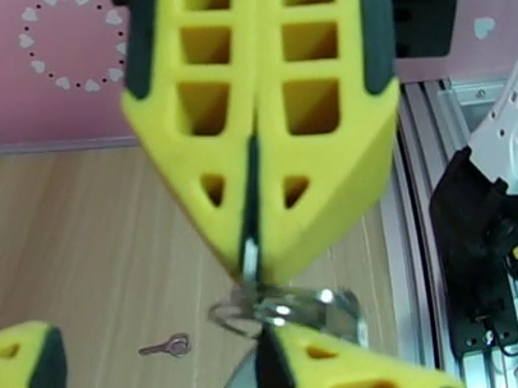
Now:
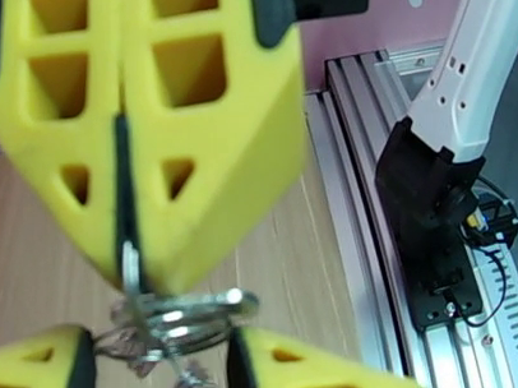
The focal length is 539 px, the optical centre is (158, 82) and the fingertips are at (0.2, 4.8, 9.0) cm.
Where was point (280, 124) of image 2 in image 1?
[376, 155]
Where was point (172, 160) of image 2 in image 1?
[292, 176]
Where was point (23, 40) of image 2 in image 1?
[173, 66]
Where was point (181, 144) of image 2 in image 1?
[300, 165]
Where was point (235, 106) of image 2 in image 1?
[344, 138]
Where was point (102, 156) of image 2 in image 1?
[236, 168]
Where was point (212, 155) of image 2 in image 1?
[323, 175]
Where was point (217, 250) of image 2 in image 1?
[315, 251]
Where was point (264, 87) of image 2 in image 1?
[368, 125]
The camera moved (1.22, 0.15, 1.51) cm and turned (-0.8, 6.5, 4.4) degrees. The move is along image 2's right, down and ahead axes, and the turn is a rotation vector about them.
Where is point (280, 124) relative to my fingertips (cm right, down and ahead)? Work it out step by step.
Same point in image 1: (376, 155)
Lens distortion: too large to triangulate
Estimated depth ≈ 7.5 cm
Right of the camera = (x − centre x) × depth ÷ focal length = (280 − 158) × 7.5 ÷ 539 = 1.7 cm
Down from the camera = (y − centre y) × depth ÷ focal length = (124 − 82) × 7.5 ÷ 539 = 0.6 cm
From the fingertips = (right, down, depth) − fingertips = (1.7, 0.6, 7.5) − (0.2, 4.8, 9.0) = (1.5, -4.2, -1.5) cm
Is that point where the fingertips would close? no
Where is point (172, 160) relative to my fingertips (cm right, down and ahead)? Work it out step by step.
Same point in image 1: (292, 176)
Lens distortion: too large to triangulate
Estimated depth ≈ 7.2 cm
Right of the camera = (x − centre x) × depth ÷ focal length = (172 − 158) × 7.2 ÷ 539 = 0.2 cm
Down from the camera = (y − centre y) × depth ÷ focal length = (160 − 82) × 7.2 ÷ 539 = 1.0 cm
From the fingertips = (right, down, depth) − fingertips = (0.2, 1.0, 7.2) − (0.2, 4.8, 9.0) = (0.0, -3.8, -1.8) cm
Is that point where the fingertips would close? no
